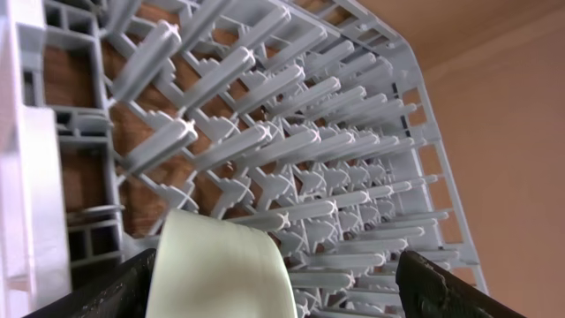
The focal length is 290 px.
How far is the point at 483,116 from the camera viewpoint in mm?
512

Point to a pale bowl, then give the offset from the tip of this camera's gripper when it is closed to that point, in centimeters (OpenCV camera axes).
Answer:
[221,264], offset (-1.8, -0.2, -0.7)

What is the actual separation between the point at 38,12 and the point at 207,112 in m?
0.160

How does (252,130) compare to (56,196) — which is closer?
(56,196)

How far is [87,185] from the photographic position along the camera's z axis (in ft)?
0.579

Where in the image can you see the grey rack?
[291, 159]

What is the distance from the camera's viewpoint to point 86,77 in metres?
0.193

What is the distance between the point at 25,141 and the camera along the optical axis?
87 millimetres

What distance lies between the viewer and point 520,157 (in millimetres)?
477

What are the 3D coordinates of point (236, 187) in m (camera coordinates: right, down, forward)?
(-0.035, 0.024, 0.230)

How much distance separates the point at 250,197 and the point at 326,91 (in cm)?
11.9

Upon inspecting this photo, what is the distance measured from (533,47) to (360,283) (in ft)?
1.586

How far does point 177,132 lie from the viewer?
0.457 ft

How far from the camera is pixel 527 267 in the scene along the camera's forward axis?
47.0 cm

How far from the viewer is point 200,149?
23.5 cm

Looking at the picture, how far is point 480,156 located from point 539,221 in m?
0.131

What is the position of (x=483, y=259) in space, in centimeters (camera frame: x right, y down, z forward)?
(36.4, 18.1, 50.7)

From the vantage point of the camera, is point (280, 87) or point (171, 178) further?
point (280, 87)

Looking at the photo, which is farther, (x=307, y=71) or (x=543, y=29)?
(x=543, y=29)
